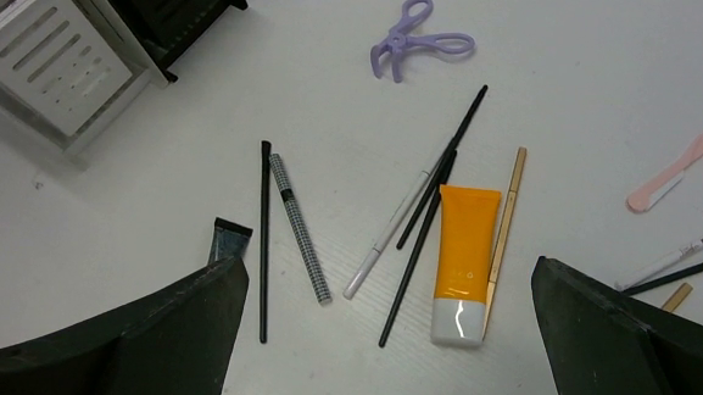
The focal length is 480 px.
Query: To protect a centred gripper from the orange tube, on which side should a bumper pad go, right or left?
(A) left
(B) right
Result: (B)
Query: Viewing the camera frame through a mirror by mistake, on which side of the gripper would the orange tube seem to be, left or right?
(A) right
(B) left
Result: (B)
